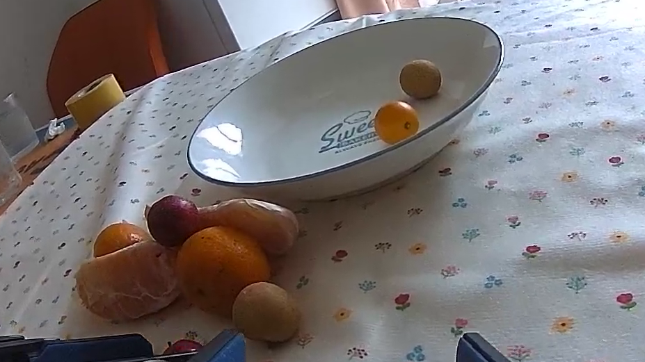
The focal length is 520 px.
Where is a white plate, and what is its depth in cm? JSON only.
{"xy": [293, 131], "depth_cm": 36.2}
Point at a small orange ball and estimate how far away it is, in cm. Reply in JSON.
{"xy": [394, 121], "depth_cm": 28.6}
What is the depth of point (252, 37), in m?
1.13
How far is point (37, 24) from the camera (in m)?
1.22
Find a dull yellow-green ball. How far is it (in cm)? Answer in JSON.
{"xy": [421, 78], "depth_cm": 32.4}
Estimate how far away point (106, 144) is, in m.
0.54
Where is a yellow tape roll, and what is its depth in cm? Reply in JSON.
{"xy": [104, 94], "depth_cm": 62.8}
